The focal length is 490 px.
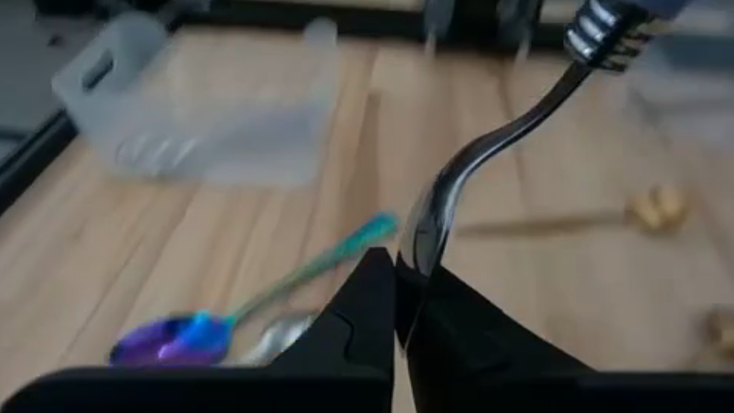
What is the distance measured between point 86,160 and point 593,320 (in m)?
0.404

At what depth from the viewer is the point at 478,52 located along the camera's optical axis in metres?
0.579

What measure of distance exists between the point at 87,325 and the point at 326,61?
0.364m

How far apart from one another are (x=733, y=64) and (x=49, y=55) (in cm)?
271.9

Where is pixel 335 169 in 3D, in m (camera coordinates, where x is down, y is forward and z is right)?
(-0.031, 0.410, -0.026)

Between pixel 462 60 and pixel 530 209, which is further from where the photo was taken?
pixel 462 60

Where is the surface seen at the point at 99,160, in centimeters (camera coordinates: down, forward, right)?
(-3.8, 40.6, -22.4)

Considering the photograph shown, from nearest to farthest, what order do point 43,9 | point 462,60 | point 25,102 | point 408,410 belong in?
point 408,410, point 462,60, point 25,102, point 43,9

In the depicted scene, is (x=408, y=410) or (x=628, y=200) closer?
(x=408, y=410)

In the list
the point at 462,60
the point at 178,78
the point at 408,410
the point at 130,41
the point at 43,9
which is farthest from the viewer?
the point at 43,9

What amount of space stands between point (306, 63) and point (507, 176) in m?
0.261

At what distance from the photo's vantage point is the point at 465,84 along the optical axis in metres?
0.523

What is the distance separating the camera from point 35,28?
8.391 feet

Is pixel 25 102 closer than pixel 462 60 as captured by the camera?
No

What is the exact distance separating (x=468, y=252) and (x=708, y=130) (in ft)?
0.992

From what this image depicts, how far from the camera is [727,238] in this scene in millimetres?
370

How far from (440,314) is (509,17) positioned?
57.5 centimetres

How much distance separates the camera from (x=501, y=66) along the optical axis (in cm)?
55.9

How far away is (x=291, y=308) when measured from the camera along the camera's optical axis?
0.310 m

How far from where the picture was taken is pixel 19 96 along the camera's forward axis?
206.9cm

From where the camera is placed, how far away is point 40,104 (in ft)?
6.647

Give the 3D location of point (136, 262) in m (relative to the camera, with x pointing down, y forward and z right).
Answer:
(0.038, 0.329, -0.155)

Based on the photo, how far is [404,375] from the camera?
279mm
